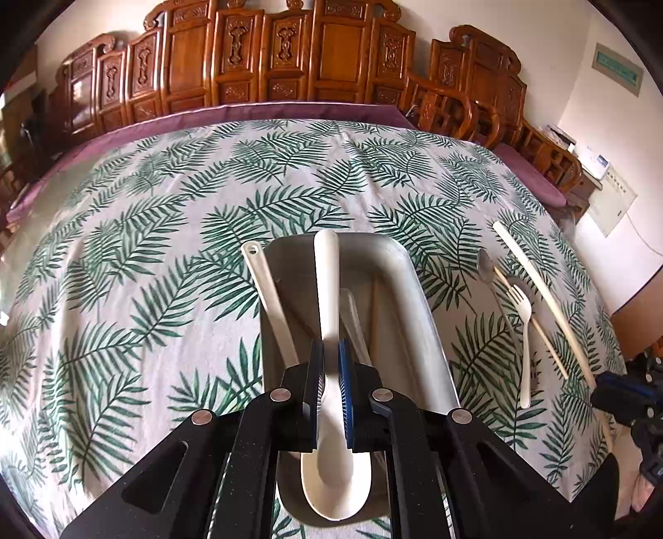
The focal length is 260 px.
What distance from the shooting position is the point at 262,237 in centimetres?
27.3

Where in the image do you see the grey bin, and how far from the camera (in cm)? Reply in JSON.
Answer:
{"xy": [419, 315], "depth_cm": 19.3}

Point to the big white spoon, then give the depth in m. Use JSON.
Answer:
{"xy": [330, 353], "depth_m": 0.123}

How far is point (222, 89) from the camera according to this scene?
837 millimetres

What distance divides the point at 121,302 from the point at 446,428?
0.295 m

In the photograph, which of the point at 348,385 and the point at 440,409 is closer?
the point at 348,385

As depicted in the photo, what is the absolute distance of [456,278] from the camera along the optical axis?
0.275 metres

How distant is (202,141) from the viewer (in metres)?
0.408

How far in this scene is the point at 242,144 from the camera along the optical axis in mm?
405

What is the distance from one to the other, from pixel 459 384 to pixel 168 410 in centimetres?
25.7

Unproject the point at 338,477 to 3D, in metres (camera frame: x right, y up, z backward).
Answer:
(0.003, -0.093, -0.095)

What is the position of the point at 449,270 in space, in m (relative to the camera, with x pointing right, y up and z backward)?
(0.141, 0.013, -0.281)

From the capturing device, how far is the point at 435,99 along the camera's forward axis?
28.80 inches

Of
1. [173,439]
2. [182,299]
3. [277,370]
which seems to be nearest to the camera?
[173,439]

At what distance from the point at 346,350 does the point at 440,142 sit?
0.633 metres

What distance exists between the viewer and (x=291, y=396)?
7.8 centimetres

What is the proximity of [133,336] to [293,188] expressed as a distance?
0.270 meters

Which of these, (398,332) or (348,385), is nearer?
(348,385)

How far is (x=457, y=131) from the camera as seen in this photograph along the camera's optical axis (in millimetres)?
661
